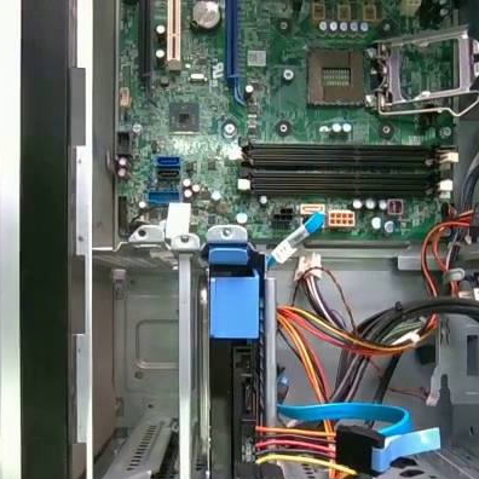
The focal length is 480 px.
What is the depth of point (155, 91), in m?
0.342
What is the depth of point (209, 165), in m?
0.341
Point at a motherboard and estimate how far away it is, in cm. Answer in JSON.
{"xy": [253, 121], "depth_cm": 34.2}
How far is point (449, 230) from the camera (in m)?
0.344
